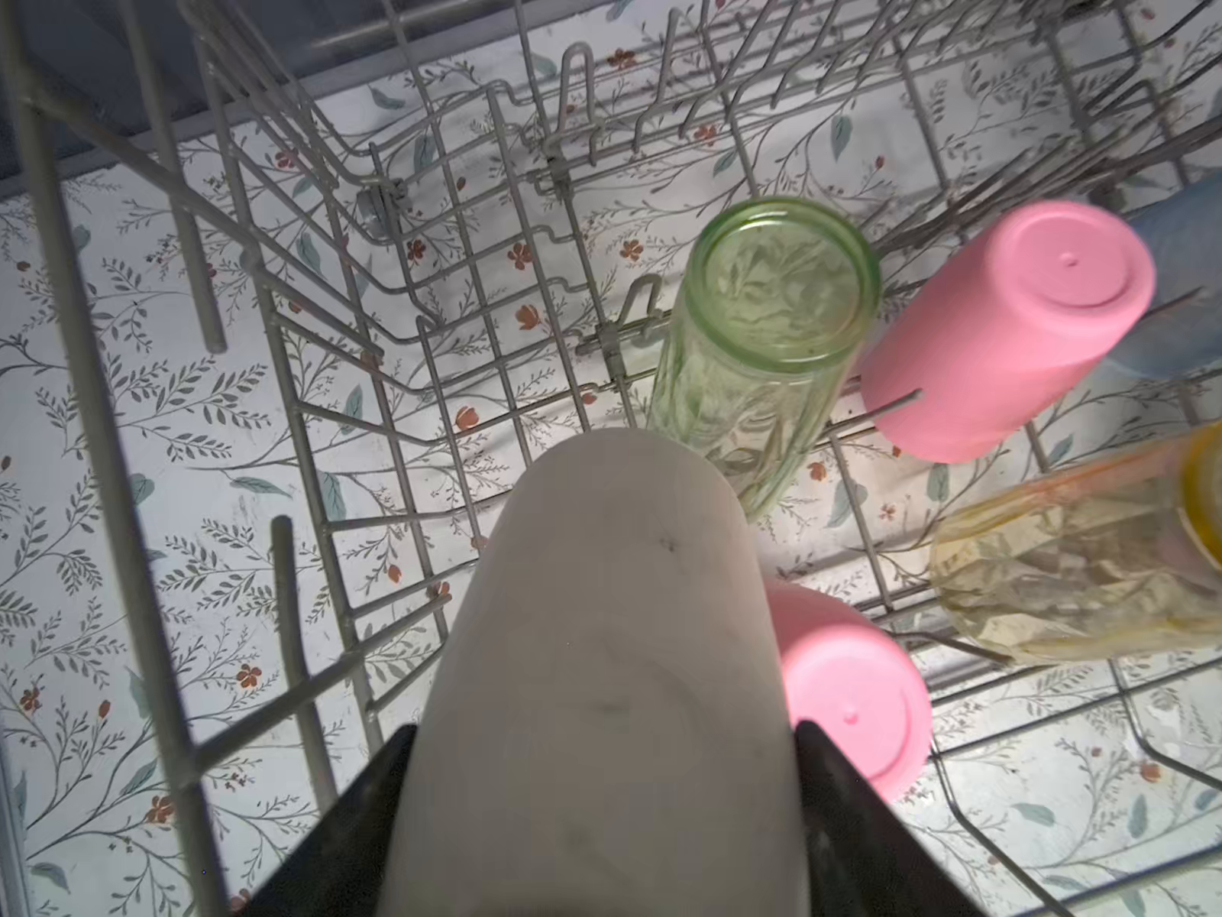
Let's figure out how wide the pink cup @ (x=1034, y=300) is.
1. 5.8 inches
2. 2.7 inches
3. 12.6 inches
2. 2.7 inches
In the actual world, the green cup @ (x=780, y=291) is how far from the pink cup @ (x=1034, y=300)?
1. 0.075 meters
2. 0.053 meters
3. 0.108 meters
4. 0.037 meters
3. 0.108 meters
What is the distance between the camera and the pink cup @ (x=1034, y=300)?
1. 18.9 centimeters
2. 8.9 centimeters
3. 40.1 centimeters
1. 18.9 centimeters
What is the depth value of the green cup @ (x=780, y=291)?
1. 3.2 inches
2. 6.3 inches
2. 6.3 inches
